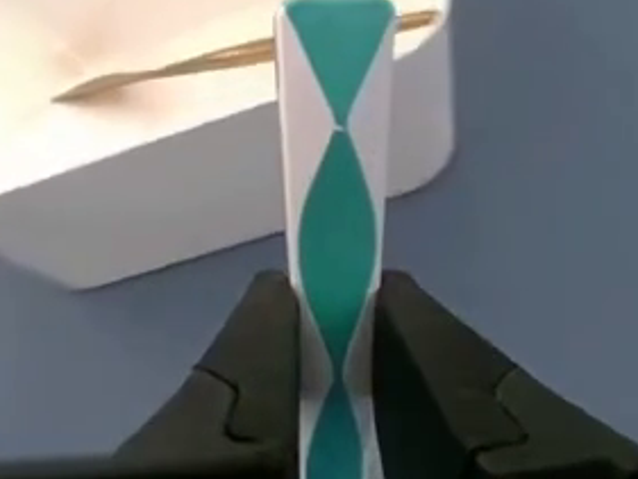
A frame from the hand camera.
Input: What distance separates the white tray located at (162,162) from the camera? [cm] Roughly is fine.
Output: 24 centimetres.
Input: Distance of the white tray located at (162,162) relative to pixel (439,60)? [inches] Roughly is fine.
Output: 4 inches.
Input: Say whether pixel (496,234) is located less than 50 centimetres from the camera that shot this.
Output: Yes.
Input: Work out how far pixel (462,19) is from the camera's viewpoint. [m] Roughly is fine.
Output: 0.32 metres.
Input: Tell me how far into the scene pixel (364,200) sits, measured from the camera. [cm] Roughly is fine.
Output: 11 centimetres.
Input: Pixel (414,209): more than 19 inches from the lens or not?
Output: No.
